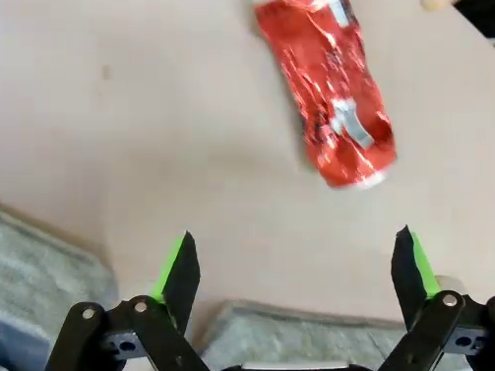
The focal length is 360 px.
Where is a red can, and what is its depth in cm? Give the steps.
Position in the image: (328, 80)
Opposite edges: (292, 94), (366, 67)
Span in the image = √((366 − 292)² + (94 − 67)²) = 79 px
Physical span ≈ 4.8 cm
Distance from the camera = focal length × physical span ÷ span in the image = 360 × 4.8 ÷ 79 = 21.9 cm
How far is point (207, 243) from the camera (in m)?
0.230
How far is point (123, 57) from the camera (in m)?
0.193
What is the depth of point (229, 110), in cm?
22.0
